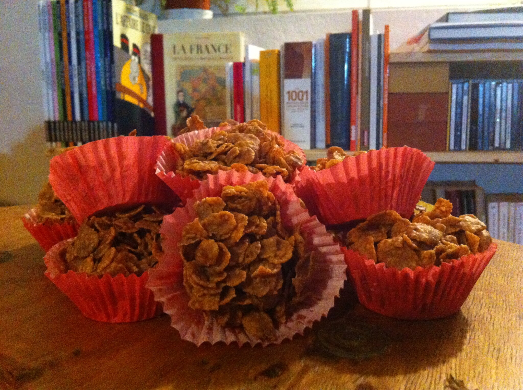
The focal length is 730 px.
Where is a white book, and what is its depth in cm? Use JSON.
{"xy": [373, 92], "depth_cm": 146.6}
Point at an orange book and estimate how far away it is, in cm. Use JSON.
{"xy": [386, 82], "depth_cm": 145.8}
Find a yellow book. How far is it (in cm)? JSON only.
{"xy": [270, 88], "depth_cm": 152.6}
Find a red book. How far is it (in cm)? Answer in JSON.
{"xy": [354, 79], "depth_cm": 147.3}
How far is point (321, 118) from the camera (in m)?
1.505
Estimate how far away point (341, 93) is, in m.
1.486
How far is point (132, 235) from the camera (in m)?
0.883
